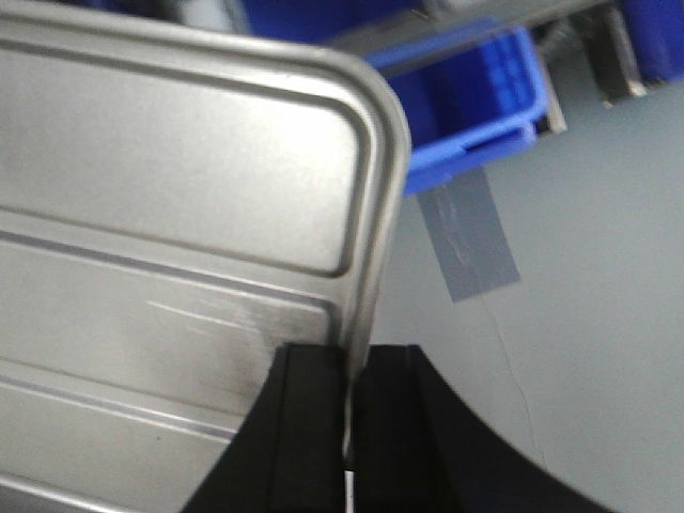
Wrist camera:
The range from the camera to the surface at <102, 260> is 136mm.
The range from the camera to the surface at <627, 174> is 936mm.
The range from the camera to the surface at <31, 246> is 138mm.
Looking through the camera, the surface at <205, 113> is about 123mm away.
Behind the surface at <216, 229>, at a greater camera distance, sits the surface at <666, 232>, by 800mm.
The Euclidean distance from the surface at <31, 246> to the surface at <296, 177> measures 73mm.
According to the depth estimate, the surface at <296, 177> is 123mm from the camera.
